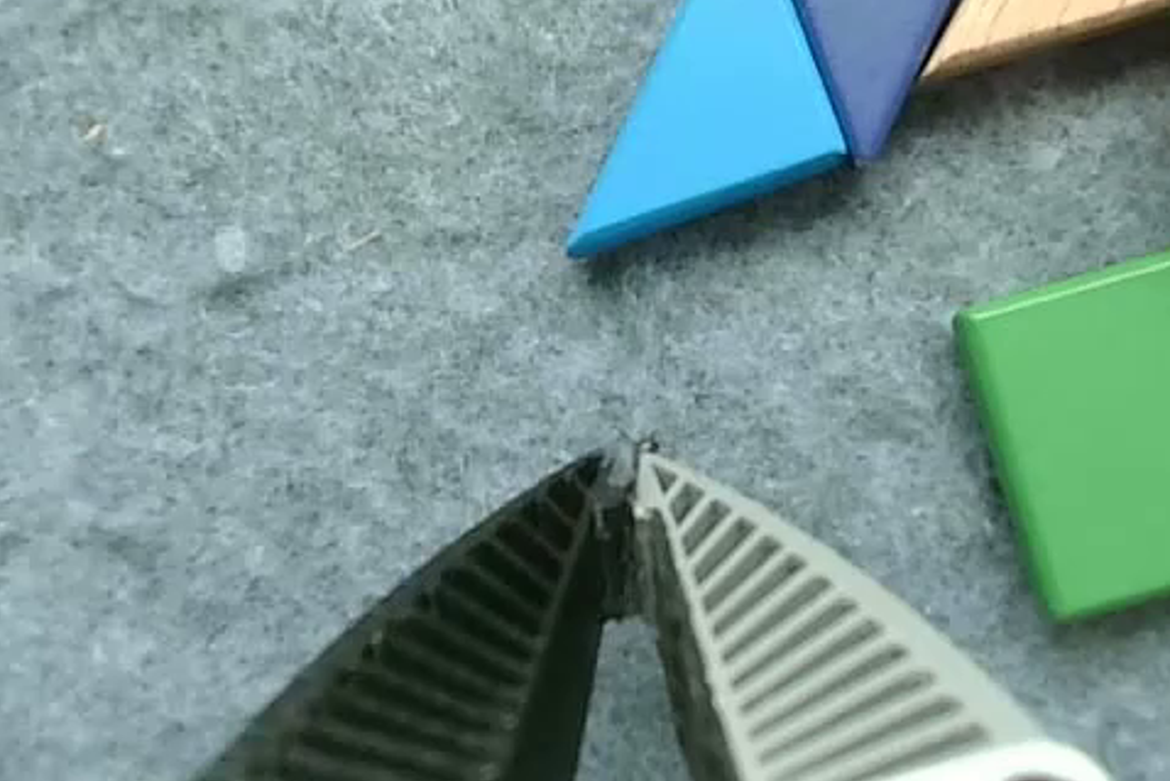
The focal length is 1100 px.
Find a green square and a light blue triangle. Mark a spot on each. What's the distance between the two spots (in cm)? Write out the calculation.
Green square: at (1158, 422), depth ≈ 11.8 cm
Light blue triangle: at (720, 96), depth ≈ 12.6 cm
Gap in the image plane ≈ 5.9 cm
Depth gap = 12.6 − 11.8 = 0.8 cm
Distance = √(gap in the image plane² + depth gap²) = √(5.9² + 0.8²) = 6.0 cm
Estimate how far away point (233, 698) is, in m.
0.137
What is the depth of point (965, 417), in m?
0.130
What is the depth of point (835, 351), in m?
0.132
